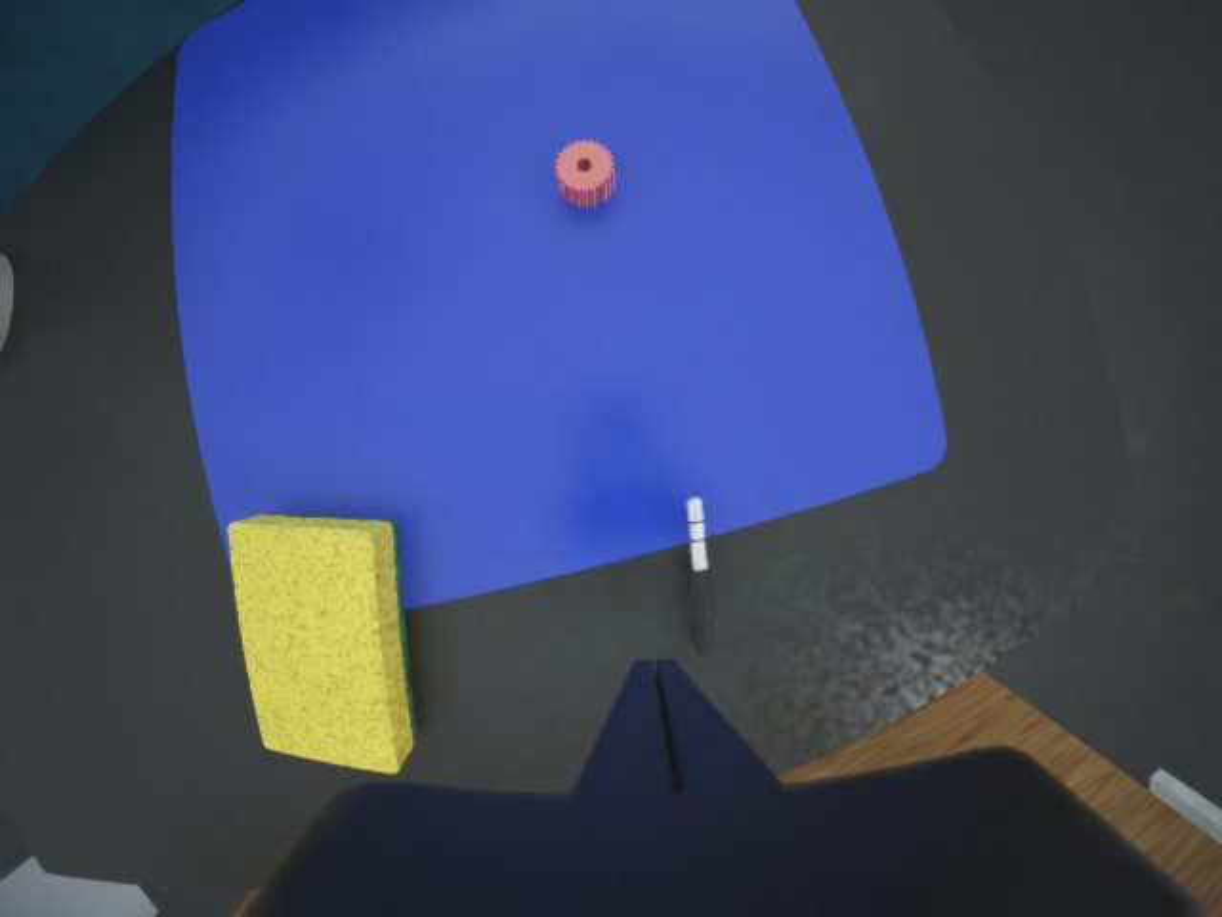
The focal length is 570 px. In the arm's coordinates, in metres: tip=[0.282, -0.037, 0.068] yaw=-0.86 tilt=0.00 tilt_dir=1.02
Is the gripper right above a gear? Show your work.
Gear: pixel (590, 182)
Going straight down, the gripper lands at: (639, 581)
Gap right in the image ≈ -0.018 m
Gap up in the image ≈ 0.162 m
Image right, in the arm's axes = (cos(yaw), sin(yaw)) = (cos(-0.86), sin(-0.86)) = (0.652, -0.758)
Image up, in the arm's axes = (-sin(yaw), cos(yaw)) = (0.758, 0.652)
Move = gap right × image right + gap up × image up = -0.018 × (0.652, -0.758) + 0.162 × (0.758, 0.652) = (0.111, 0.119) m
Target = tip + move = (0.282, -0.037) + (0.111, 0.119) = (0.393, 0.082) m
Length of the move = √(0.111² + 0.119²) = 0.163 m
Lined up (within 0.02 m)? 0.163 ≥ 0.02, so no
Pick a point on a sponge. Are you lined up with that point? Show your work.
Sponge: pixel (325, 637)
Going straight down, the gripper lands at: (639, 581)
Gap right in the image ≈ -0.128 m
Gap up in the image ≈ -0.017 m
Image right, in the arm's axes = (cos(yaw), sin(yaw)) = (cos(-0.86), sin(-0.86)) = (0.652, -0.758)
Image up, in the arm's axes = (-sin(yaw), cos(yaw)) = (0.758, 0.652)
Move = gap right × image right + gap up × image up = -0.128 × (0.652, -0.758) + (-0.017) × (0.758, 0.652) = (-0.096, 0.086) m
Target = tip + move = (0.282, -0.037) + (-0.096, 0.086) = (0.186, 0.049) m
Length of the move = √((-0.096)² + 0.086²) = 0.129 m
Lined up (within 0.02 m)? 0.129 ≥ 0.02, so no
